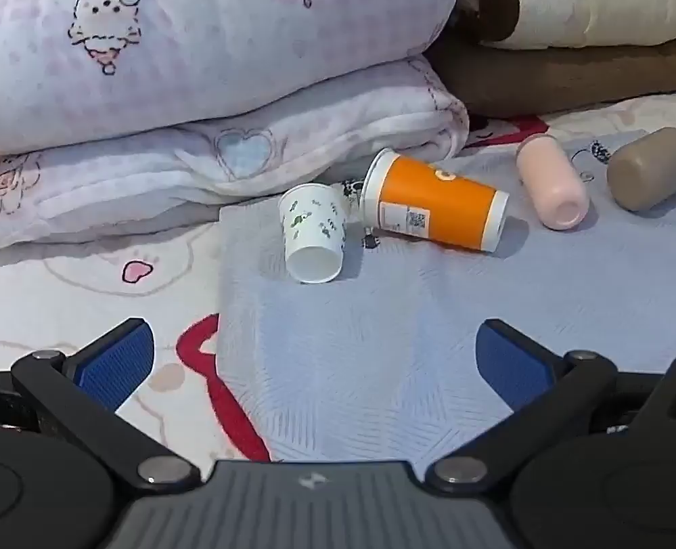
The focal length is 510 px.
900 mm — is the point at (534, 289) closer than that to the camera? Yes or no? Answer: yes
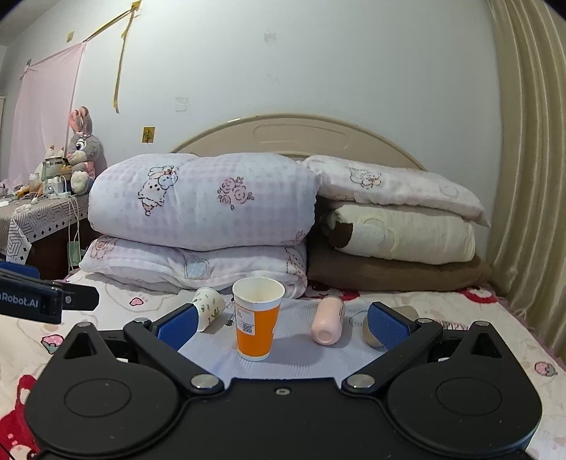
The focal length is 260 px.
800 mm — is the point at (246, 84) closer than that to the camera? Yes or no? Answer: no
